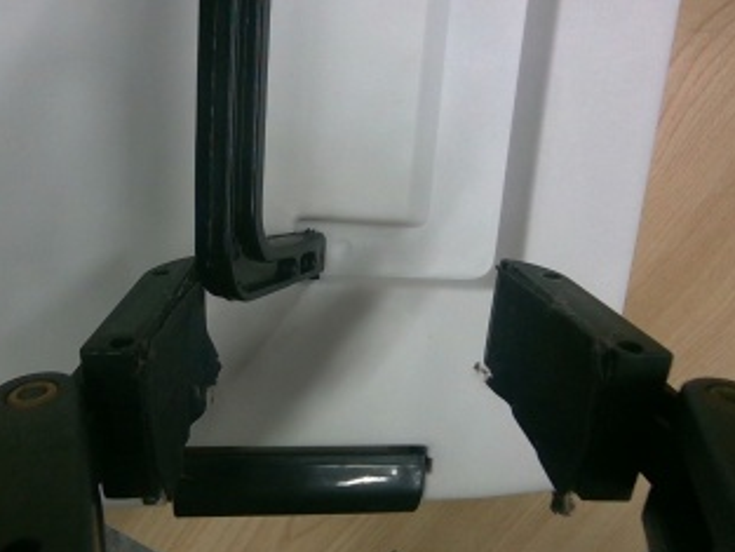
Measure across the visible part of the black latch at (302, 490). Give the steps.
True size ≈ 1.8 cm
Opposite edges: (302, 448), (303, 514)
Apparent size = √((303 − 302)² + (514 − 448)²) = 66 px
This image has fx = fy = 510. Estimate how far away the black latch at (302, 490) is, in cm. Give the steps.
Depth = focal length × true size ÷ apparent size = 510 × 1.8 ÷ 66 = 13.9 cm
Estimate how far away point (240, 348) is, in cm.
13.7
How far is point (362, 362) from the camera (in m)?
0.14
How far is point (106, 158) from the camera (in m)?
0.12
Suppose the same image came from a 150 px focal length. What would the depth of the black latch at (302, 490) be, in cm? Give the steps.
Depth = focal length × true size ÷ apparent size = 150 × 1.8 ÷ 66 = 4.1 cm
